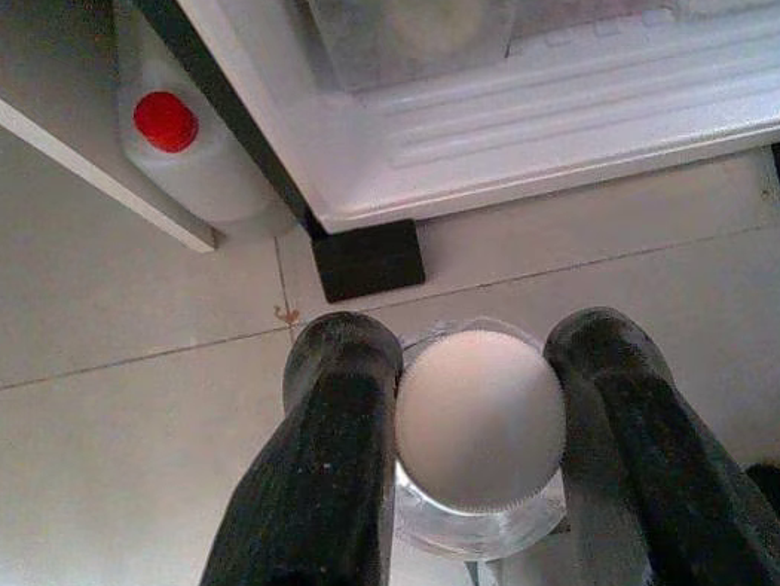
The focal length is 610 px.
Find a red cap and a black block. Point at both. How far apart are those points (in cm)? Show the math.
Red cap: at (177, 133), depth ≈ 43.7 cm
Black block: at (370, 258), depth ≈ 62.8 cm
Difference in the image plane ≈ 14.0 cm
Depth difference = 62.8 − 43.7 = 19.1 cm
Total distance = √(difference in the image plane² + depth difference²) = √(14.0² + 19.1²) = 23.7 cm
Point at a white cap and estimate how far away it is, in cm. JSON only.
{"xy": [480, 420], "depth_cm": 8.9}
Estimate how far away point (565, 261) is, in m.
0.643
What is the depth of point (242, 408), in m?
0.650
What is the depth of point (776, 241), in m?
0.645
